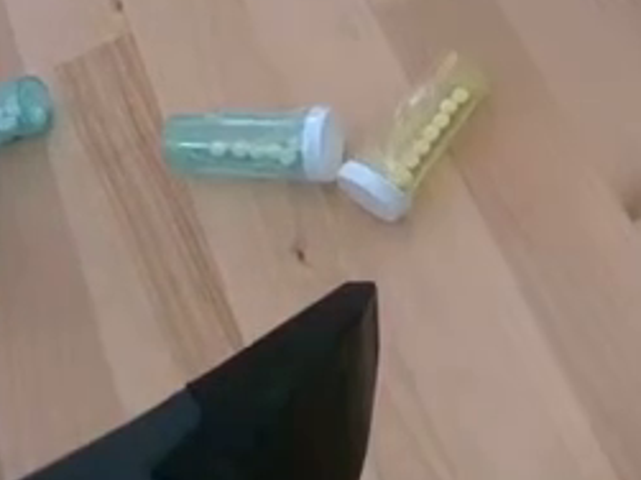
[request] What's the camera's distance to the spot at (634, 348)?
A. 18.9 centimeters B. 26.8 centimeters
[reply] B
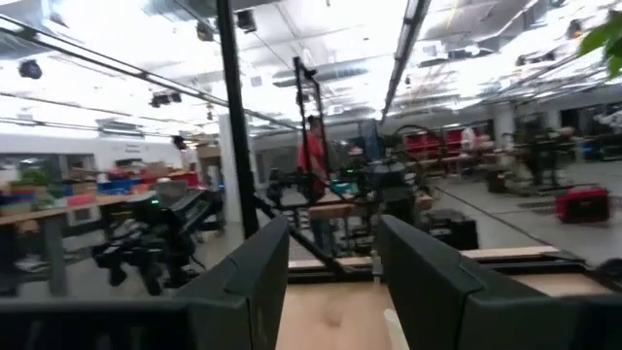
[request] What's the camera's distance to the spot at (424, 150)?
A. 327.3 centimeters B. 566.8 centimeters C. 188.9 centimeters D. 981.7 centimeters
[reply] B
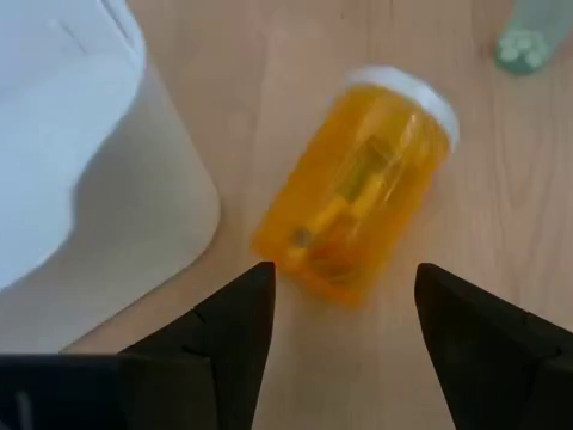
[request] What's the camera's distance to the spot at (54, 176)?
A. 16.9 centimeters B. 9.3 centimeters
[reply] A
